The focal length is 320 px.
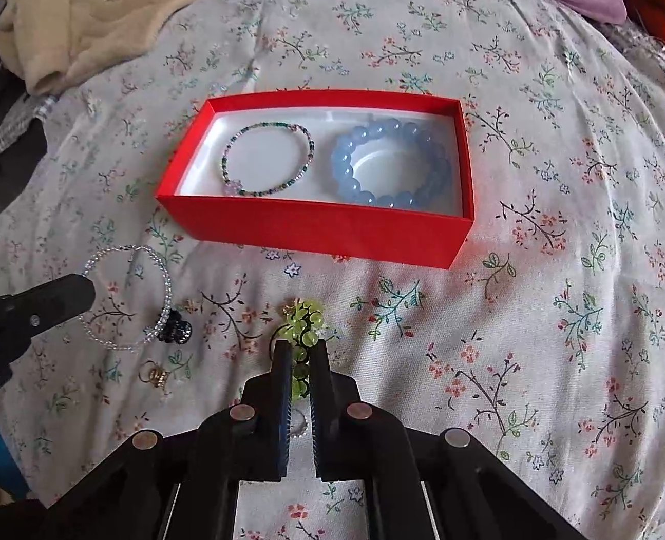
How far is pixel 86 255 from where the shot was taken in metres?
0.226

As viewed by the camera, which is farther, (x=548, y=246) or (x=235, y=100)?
(x=235, y=100)

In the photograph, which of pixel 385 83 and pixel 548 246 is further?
pixel 385 83

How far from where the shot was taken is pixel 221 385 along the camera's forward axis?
0.175 m

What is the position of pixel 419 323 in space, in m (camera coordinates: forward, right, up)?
(0.173, 0.049, -0.030)

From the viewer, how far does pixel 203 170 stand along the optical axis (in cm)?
19.4

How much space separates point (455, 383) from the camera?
157mm

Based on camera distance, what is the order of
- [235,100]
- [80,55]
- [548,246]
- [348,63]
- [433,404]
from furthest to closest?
[80,55], [348,63], [235,100], [548,246], [433,404]

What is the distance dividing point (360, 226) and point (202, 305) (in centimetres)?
11.6

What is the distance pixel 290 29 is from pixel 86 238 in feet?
1.026

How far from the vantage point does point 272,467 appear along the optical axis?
2.33 inches

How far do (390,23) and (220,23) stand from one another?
0.219 m

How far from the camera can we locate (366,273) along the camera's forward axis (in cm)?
19.2

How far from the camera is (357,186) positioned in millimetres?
170

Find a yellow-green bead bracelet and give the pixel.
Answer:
(306, 319)

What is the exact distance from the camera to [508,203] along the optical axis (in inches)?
7.63

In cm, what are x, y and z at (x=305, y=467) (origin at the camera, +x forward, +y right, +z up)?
(15.2, -1.3, -11.1)

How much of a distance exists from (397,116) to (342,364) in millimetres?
157
